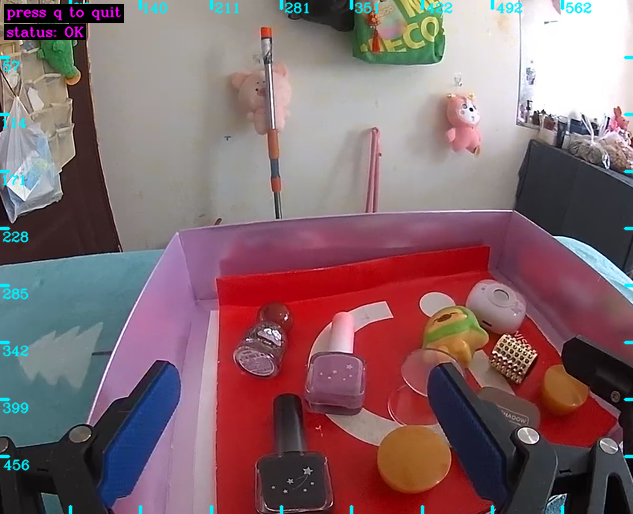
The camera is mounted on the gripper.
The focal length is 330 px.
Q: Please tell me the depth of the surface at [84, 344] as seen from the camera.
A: 8.5 in
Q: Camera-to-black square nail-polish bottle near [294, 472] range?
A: 4.8 in
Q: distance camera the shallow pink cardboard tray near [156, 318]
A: 7.0 in
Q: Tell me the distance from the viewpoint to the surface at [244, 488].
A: 5.1 in
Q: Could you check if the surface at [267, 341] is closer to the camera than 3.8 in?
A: no
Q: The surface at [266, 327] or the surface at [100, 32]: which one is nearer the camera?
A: the surface at [266, 327]
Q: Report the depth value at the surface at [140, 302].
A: 6.3 in
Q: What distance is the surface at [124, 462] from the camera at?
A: 2.4 in
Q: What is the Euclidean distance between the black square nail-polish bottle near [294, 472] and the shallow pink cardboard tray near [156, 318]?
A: 4.7 in
